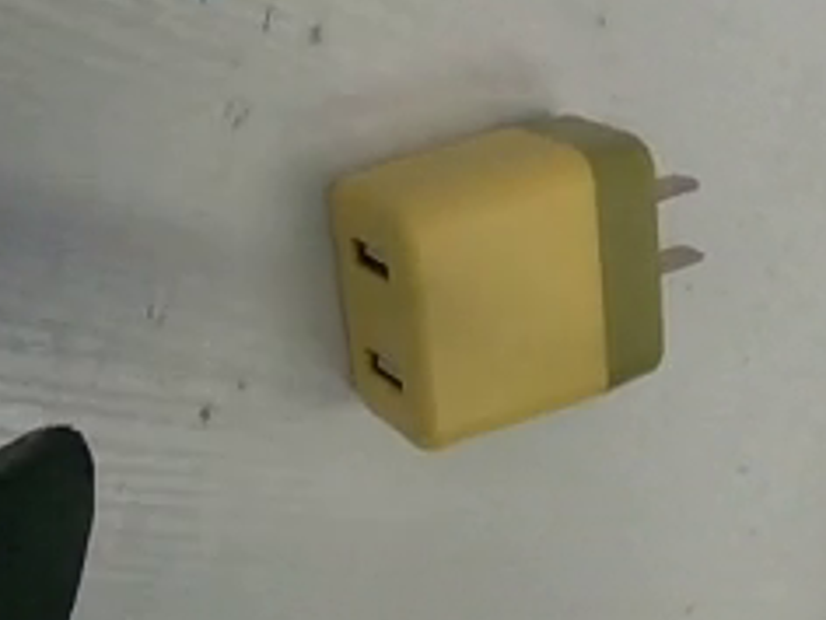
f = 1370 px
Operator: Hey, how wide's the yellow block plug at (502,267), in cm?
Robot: Something like 4.9 cm.
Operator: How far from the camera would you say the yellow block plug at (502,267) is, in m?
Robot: Its depth is about 0.198 m.
